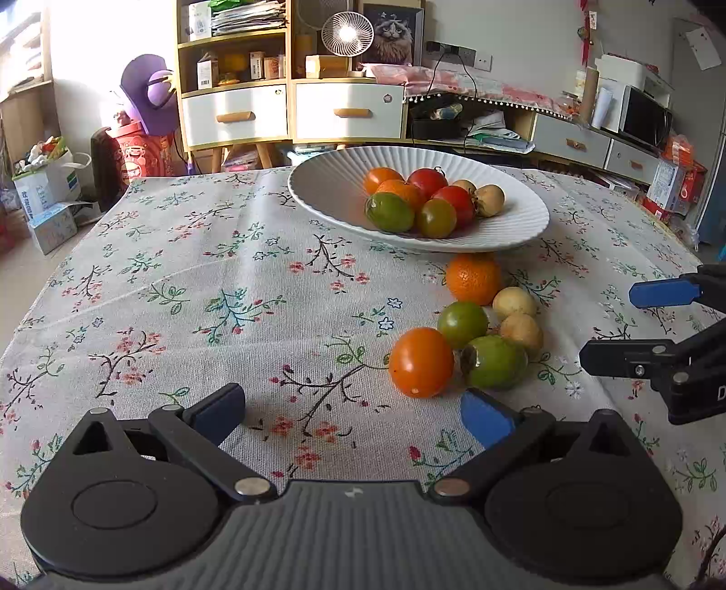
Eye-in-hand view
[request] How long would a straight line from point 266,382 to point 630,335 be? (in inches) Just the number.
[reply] 9.6
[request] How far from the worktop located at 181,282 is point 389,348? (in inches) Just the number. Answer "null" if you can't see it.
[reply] 5.8
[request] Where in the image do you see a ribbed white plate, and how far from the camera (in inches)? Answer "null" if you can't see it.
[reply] 336,191, 10.7 inches
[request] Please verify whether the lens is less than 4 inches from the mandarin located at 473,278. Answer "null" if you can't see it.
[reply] no
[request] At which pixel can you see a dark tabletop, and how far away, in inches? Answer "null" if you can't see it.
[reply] null
